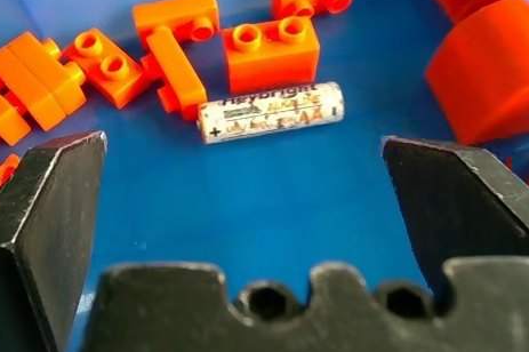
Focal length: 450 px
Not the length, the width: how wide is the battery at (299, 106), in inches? I'd estimate 0.6 inches.
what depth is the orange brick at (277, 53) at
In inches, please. Close to 6.2 inches.
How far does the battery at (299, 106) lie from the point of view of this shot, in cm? Roughly 15.3 centimetres from the viewpoint.
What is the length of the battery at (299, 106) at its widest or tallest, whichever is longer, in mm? 50 millimetres or so.
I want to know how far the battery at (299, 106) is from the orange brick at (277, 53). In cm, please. About 2.0 centimetres.
